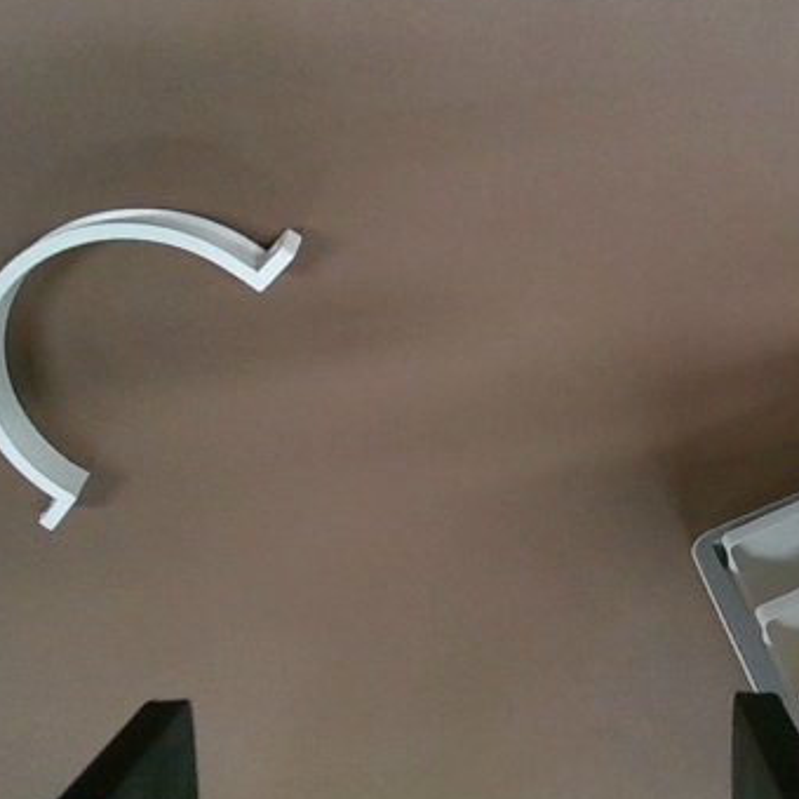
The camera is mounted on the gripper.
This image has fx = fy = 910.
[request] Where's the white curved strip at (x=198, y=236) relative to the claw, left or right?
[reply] Left
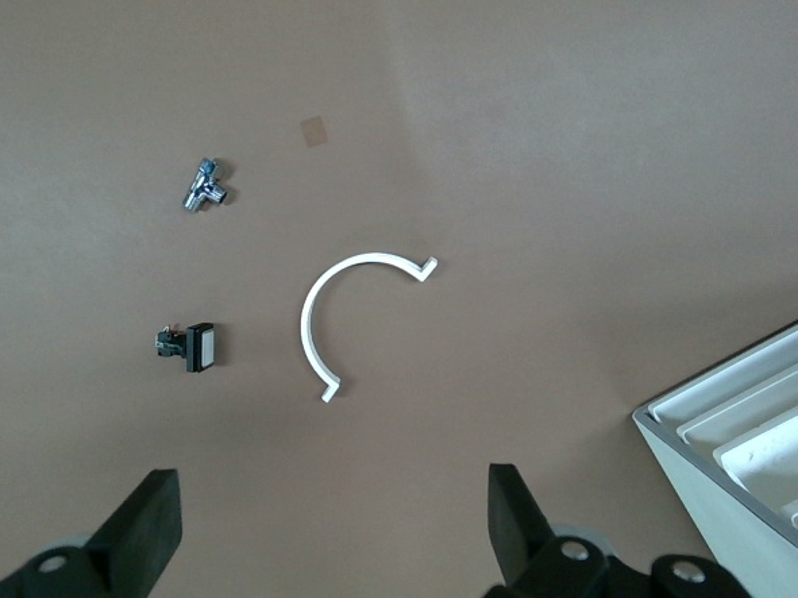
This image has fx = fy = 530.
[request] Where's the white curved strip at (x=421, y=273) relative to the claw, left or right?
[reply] Right
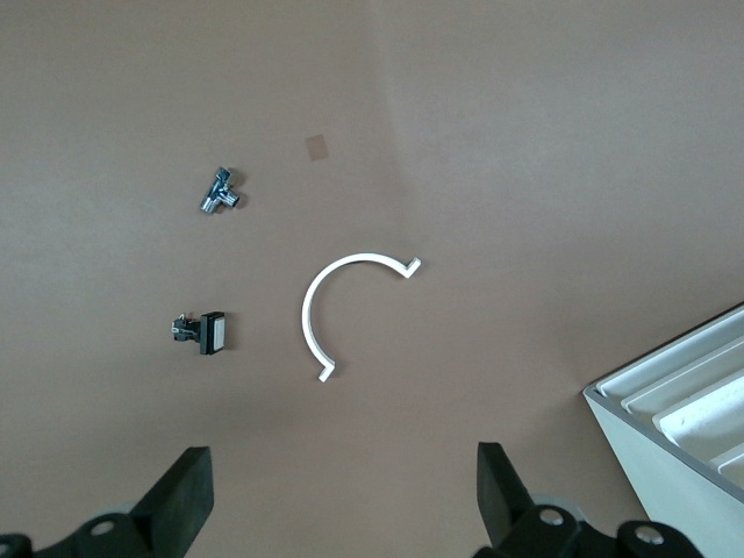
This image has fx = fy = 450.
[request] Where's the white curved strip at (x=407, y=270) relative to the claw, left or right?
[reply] Right
